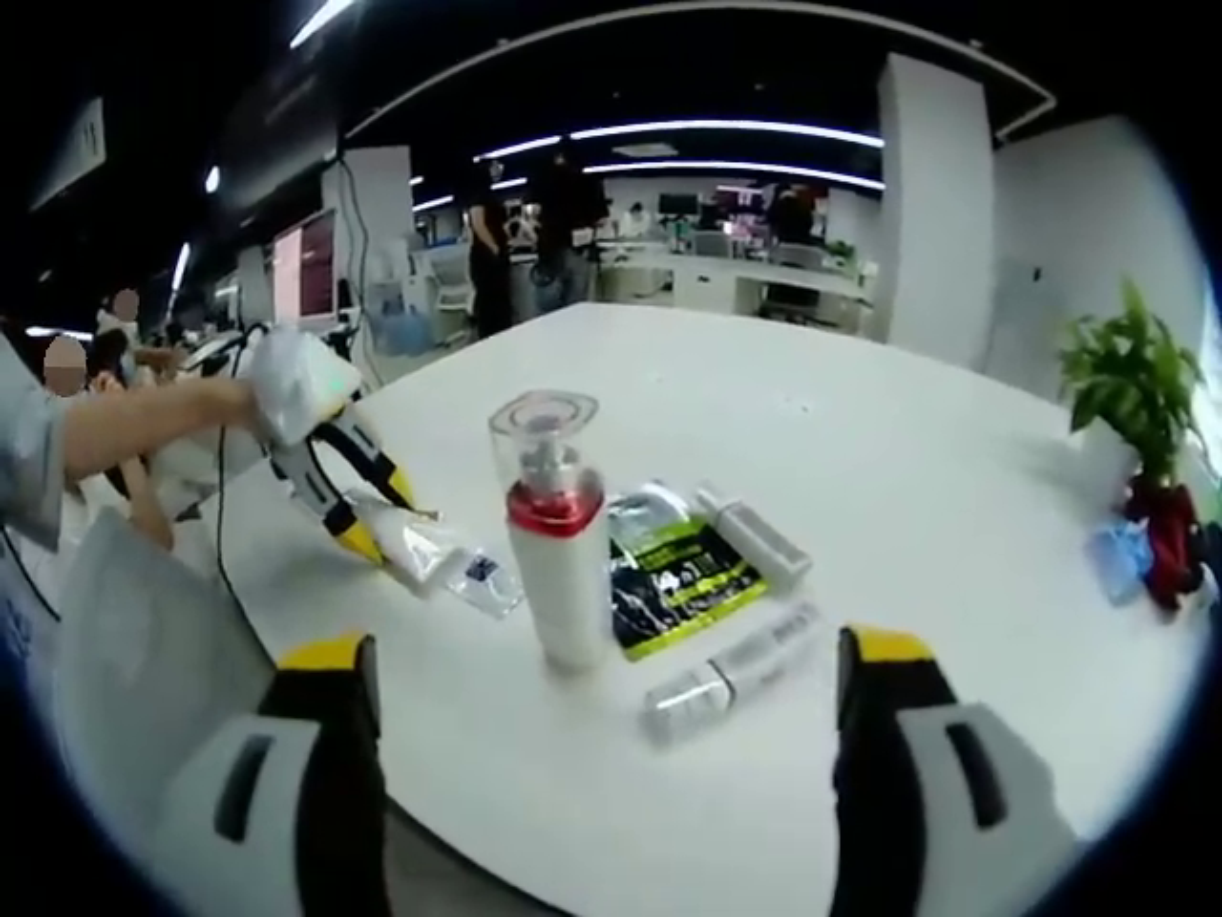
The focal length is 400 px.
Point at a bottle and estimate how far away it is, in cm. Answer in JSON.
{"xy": [554, 488], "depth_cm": 16.3}
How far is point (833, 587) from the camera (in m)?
0.261
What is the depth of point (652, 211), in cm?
456.1
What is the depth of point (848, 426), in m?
0.475
